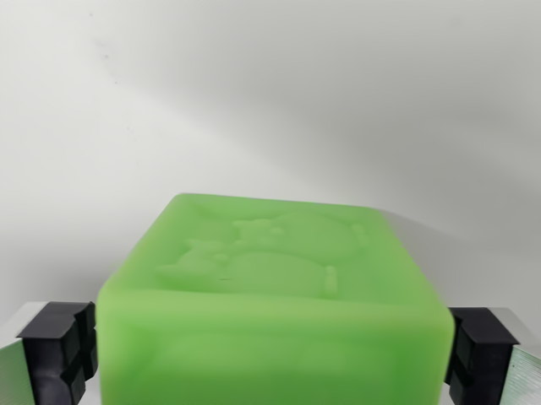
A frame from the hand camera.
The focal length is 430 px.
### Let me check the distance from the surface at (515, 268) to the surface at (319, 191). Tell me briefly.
About 5.8 cm.

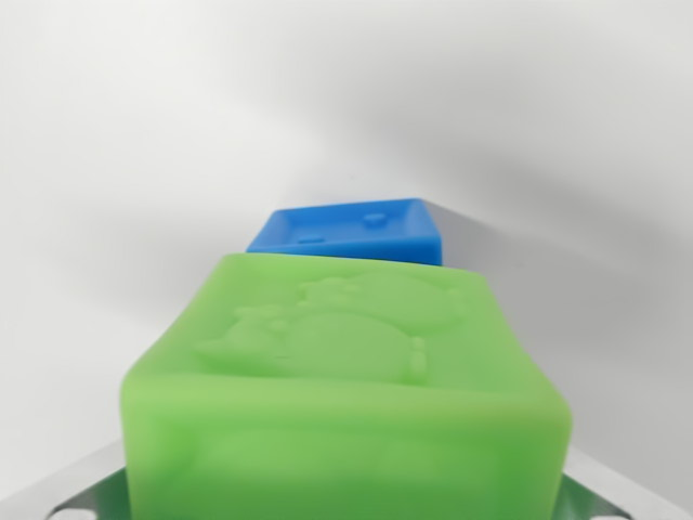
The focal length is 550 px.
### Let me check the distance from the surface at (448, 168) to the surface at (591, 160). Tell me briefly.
About 4.9 cm.

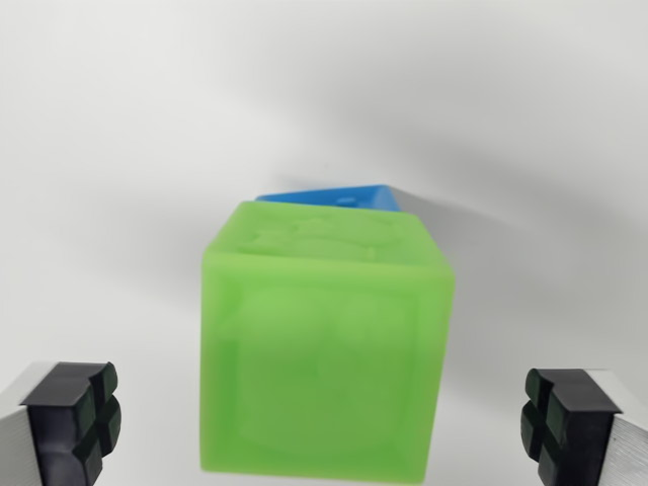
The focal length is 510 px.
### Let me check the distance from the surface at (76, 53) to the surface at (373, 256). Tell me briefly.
About 14.8 cm.

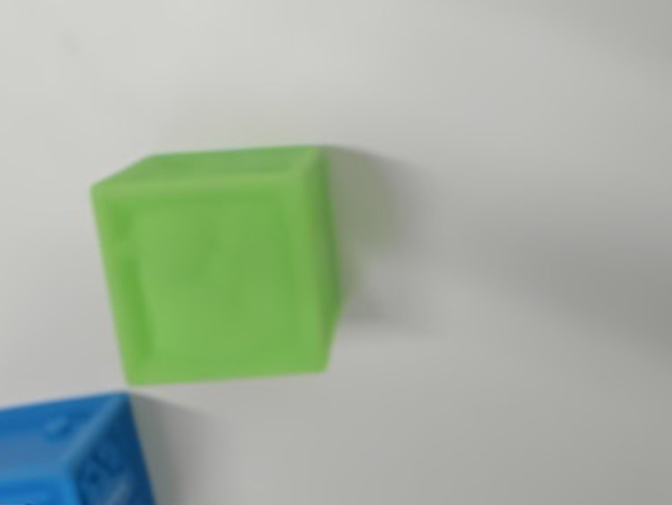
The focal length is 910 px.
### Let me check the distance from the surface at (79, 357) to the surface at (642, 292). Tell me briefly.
About 18.2 cm.

